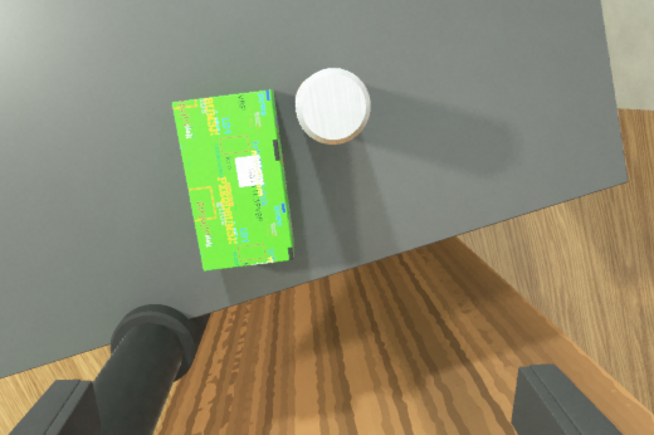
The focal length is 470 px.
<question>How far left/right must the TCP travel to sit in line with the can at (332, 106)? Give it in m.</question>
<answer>right: 0.02 m</answer>
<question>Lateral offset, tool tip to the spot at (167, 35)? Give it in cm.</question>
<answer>left: 12 cm</answer>
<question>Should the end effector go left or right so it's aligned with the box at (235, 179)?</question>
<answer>left</answer>
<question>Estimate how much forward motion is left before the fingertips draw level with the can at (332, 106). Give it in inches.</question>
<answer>10 in</answer>
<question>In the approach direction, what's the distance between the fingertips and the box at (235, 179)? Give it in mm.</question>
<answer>327 mm</answer>
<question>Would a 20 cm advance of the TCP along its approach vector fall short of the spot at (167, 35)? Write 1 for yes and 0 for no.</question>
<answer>1</answer>
